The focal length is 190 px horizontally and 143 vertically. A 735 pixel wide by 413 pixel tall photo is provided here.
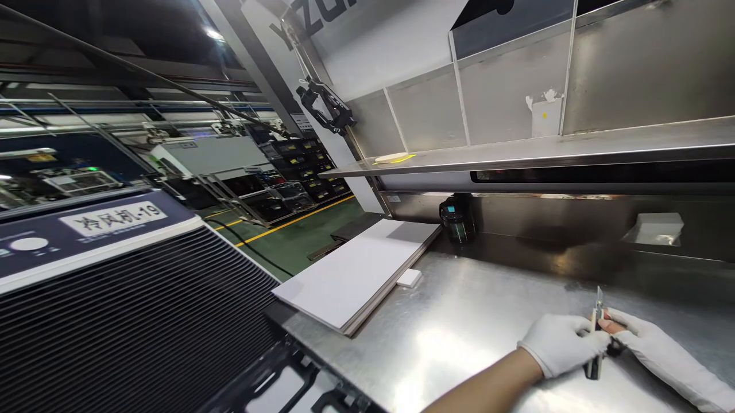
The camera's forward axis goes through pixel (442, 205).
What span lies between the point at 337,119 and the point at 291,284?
71.8cm

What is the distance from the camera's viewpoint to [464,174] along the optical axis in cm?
64.1

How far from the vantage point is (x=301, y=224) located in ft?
11.376

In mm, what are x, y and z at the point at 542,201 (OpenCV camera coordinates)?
(319, -15, 600)

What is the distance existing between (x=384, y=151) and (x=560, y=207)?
627 millimetres

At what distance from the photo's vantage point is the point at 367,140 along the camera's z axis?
65.8 centimetres

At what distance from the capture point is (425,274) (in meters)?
0.568

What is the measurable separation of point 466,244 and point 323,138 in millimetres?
831

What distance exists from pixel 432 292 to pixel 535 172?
2.905ft

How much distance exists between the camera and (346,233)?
192.4 cm

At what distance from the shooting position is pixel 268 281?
1.907ft

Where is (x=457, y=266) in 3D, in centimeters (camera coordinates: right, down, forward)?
(4.5, 25.0, 57.9)

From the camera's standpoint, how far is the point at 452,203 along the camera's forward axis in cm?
61.6

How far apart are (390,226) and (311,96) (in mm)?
655

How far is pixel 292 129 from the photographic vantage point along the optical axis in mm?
3695

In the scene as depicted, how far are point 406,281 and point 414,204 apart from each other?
15.39 inches

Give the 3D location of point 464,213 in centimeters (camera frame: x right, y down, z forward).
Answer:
(7.6, 3.9, 63.4)

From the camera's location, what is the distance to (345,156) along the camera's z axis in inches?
29.96
